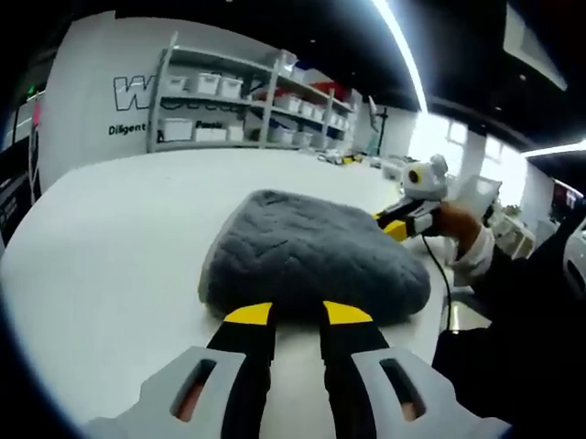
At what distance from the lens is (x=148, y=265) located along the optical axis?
0.162 m

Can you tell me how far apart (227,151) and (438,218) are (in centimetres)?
109.3

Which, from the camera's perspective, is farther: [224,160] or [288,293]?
[224,160]

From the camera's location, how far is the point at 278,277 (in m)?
0.128

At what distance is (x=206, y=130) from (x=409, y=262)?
277.5 centimetres

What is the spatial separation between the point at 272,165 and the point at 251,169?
145 millimetres

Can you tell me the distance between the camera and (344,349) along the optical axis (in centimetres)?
6.1

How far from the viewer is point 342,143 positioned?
485.4 cm

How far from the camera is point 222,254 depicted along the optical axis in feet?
0.408

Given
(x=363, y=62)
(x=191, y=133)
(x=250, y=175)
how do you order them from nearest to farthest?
(x=250, y=175)
(x=191, y=133)
(x=363, y=62)

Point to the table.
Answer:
(110, 238)

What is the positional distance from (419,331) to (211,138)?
284.2 cm

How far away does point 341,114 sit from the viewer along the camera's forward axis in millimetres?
4638

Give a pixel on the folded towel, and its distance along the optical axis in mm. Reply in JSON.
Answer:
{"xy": [311, 256], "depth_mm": 142}

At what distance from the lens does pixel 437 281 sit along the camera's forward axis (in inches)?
8.55

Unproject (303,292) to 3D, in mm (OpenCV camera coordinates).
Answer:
(5, 53, 132)

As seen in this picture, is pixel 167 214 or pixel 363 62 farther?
pixel 363 62

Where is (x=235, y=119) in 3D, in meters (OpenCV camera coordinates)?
(-1.034, -1.684, 2.880)

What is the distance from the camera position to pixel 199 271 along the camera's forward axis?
0.582 ft
